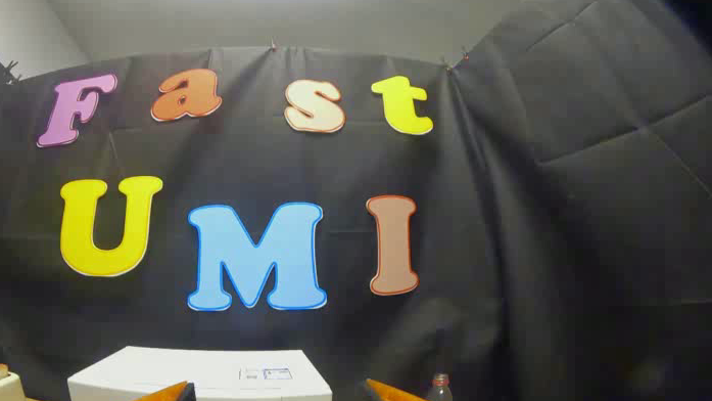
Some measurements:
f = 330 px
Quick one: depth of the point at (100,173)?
Approx. 73.3cm
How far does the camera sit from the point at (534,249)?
Approx. 75.4cm
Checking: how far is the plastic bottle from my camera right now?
Approx. 47.5cm
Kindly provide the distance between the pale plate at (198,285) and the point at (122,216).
Not visible
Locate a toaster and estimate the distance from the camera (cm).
Not in the image
